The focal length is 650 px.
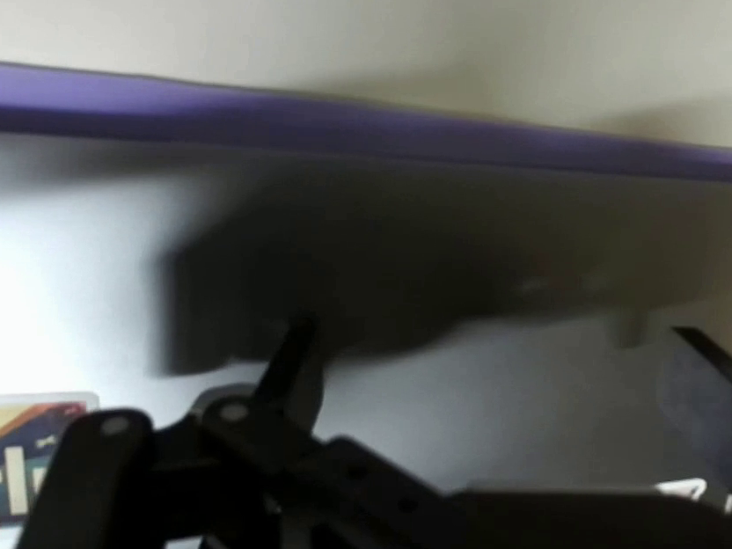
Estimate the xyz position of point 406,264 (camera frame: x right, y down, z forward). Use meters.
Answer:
(0.010, -0.003, 0.160)

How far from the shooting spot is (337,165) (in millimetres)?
149

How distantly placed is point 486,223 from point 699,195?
2.45 inches

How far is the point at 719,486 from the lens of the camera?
0.663 ft

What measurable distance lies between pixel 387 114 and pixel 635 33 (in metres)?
0.068

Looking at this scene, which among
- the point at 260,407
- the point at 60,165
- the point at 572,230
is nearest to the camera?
the point at 260,407

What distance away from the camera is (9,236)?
138mm

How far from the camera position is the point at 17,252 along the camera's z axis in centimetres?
13.9

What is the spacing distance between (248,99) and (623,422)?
0.452 feet

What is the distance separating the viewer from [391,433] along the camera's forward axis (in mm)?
173

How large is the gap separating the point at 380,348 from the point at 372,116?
5.8 cm

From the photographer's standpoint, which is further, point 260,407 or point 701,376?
point 701,376

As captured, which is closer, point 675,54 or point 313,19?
point 313,19

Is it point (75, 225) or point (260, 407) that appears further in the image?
point (75, 225)

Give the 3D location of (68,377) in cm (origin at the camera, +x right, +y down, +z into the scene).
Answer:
(-6.9, 2.4, 14.9)

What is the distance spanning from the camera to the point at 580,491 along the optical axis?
0.097m

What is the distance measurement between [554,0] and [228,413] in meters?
0.124

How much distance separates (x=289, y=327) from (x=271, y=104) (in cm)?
5.3

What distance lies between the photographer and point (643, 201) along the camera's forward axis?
0.171m

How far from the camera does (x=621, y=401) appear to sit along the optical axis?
18.8 centimetres

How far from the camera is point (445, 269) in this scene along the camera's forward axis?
0.163m

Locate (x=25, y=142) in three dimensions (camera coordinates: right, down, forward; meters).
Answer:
(-0.070, -0.027, 0.133)

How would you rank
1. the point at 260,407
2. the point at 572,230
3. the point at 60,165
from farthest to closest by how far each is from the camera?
the point at 572,230 → the point at 60,165 → the point at 260,407
